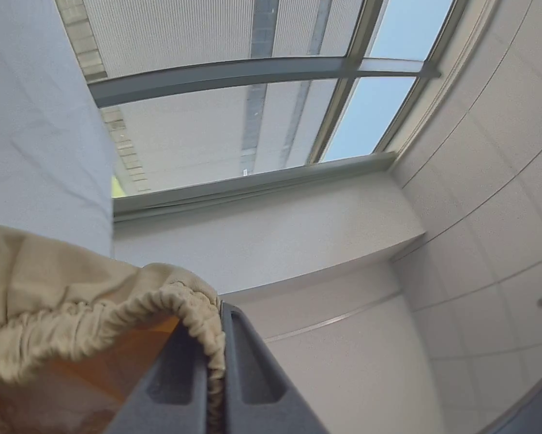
Tell me the distance between the camera and the point at column 369, row 343. I need it in m. 2.55 m.
From the camera, how far is the point at column 210, row 126 (m)? I'd say 1.54 m.
What's the distance from my viewpoint to the point at column 402, row 40 (m)? It's roughly 1.51 m from the lens.
Range to the point at column 263, row 205 (m)? 2.18 m, roughly.
Does the point at column 236, row 163 appear closer to the camera than the point at column 365, row 51 in this picture? no
Please determine how far apart the point at column 365, row 51 and the point at column 263, row 205 are. I need it in m. It comes to 1.42 m.
